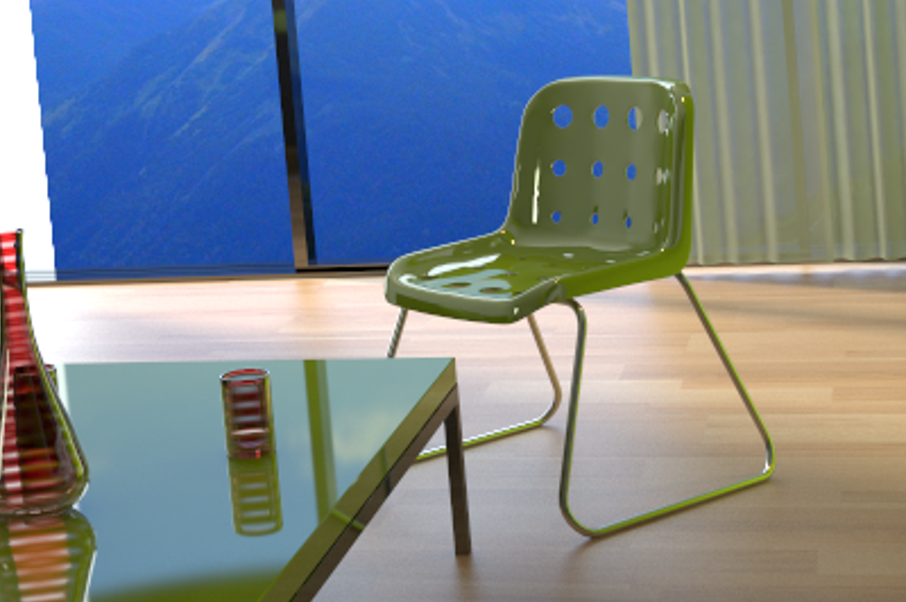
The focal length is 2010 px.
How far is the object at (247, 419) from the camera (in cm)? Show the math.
Opposite edges: (244, 367), (253, 460)
Real size: about 14.0 cm
Apparent size = sqrt((253 - 244)^2 + (460 - 367)^2) = 93 px
Distance from the camera = focal length * real size / apparent size = 2010 * 14.0 / 93 = 302.6 cm
